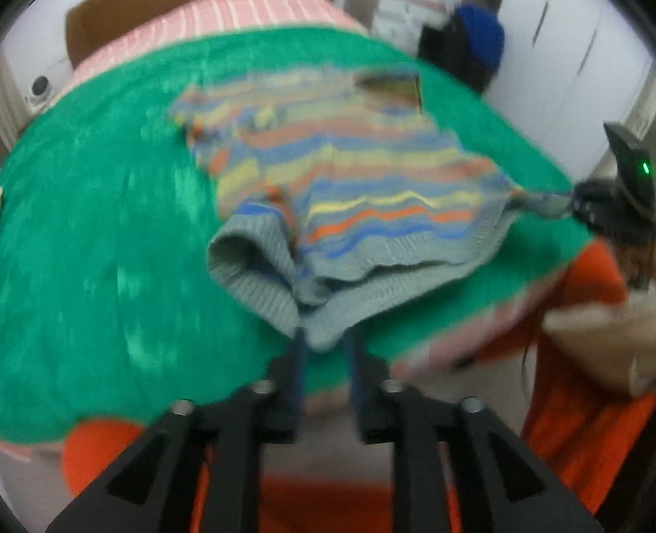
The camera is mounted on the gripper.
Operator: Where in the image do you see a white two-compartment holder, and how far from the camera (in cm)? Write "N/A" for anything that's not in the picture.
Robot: N/A
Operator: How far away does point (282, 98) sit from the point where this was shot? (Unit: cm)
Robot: Maybe 36.3 cm.
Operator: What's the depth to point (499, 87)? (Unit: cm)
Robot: About 148.6 cm.
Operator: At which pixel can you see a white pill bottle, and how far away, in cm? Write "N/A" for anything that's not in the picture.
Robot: N/A
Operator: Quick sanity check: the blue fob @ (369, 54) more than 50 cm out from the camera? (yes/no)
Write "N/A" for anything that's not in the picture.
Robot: N/A
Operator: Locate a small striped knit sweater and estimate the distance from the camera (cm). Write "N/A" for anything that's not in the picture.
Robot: (361, 190), 24.1 cm
